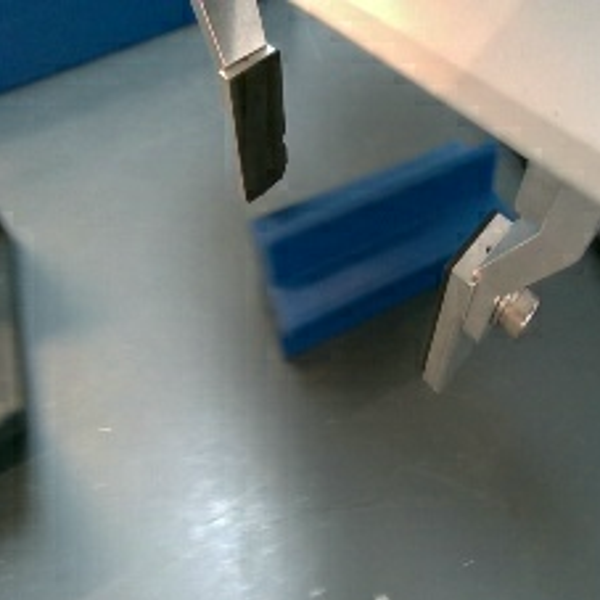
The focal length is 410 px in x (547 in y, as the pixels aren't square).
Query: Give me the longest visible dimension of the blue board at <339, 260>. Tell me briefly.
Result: Probably 101 mm.
